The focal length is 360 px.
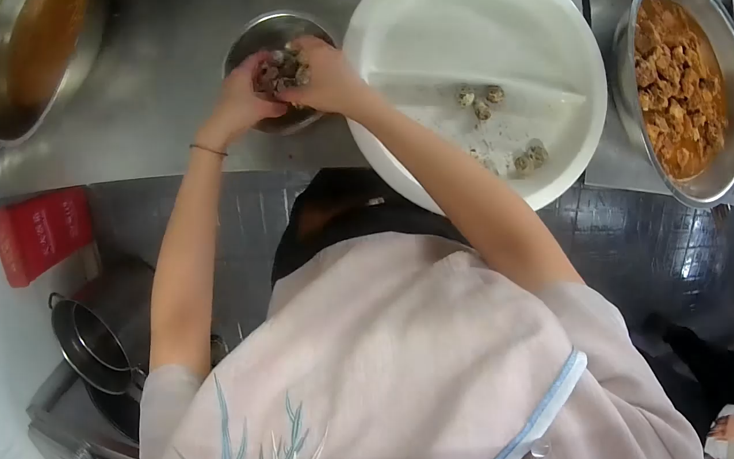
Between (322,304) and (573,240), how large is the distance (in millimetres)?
1536

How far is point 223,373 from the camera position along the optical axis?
0.651 ft

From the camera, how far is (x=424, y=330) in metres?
0.23

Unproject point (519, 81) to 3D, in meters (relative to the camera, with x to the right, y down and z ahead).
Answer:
(0.223, -0.220, 0.457)

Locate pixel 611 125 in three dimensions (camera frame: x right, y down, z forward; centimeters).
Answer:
(40.9, -17.9, 47.5)

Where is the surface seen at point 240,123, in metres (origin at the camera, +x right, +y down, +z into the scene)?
(-0.135, -0.113, 0.349)

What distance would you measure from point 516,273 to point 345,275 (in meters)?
0.15

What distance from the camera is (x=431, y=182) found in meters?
0.33

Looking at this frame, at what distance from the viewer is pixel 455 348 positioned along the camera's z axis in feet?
0.67

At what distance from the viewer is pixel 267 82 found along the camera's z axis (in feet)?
1.40

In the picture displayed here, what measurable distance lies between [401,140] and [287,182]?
1057 millimetres

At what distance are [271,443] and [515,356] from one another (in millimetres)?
149

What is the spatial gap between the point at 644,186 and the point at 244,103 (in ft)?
2.21

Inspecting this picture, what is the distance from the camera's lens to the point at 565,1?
374 millimetres

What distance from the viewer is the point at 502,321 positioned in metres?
0.20

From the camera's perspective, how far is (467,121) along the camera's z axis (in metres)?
0.49

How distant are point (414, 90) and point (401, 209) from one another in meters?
0.17

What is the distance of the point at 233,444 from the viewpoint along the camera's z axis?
17.9cm
